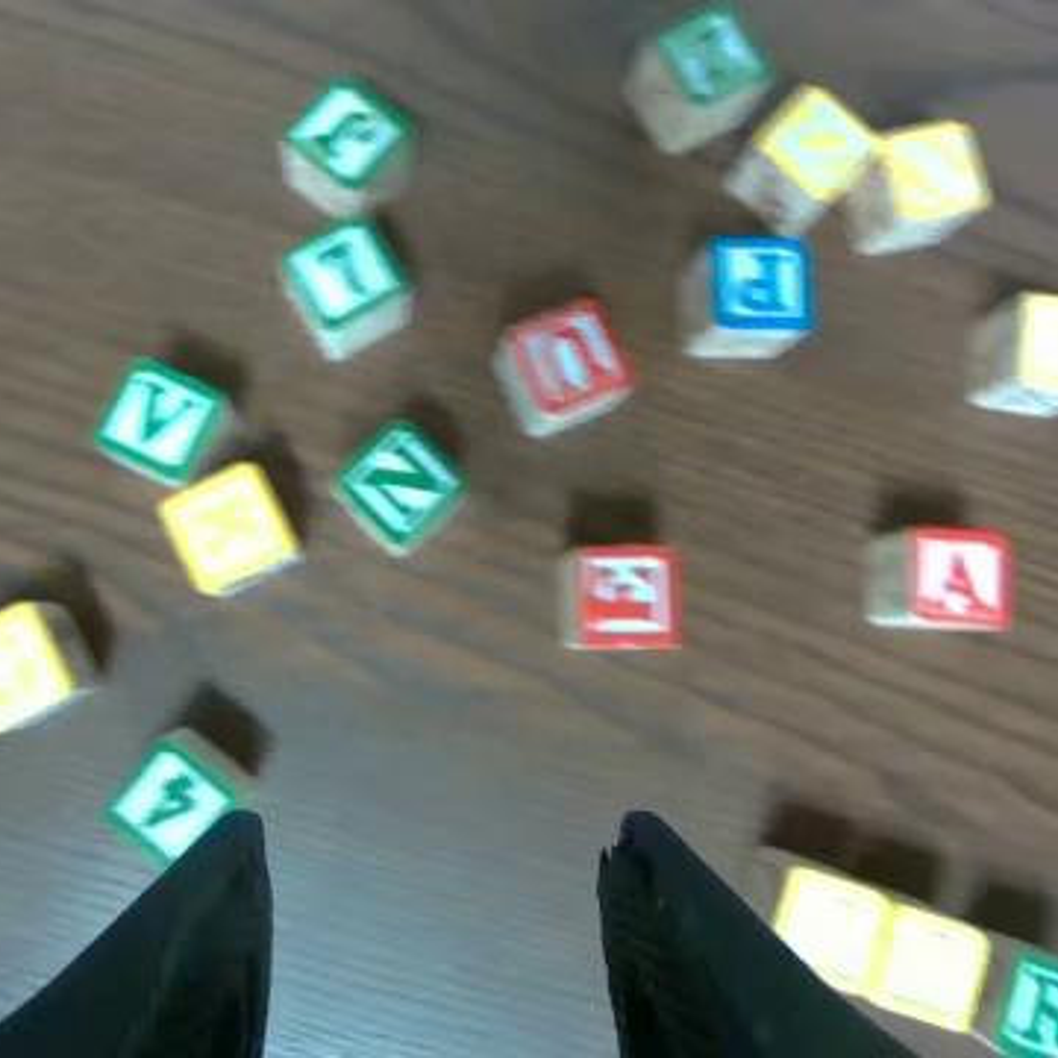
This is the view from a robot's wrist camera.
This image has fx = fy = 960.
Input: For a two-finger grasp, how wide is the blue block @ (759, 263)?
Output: 33 millimeters
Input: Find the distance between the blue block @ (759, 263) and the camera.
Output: 300 millimeters
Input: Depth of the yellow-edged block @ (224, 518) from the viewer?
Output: 282 millimeters
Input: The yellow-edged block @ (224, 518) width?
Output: 32 millimeters
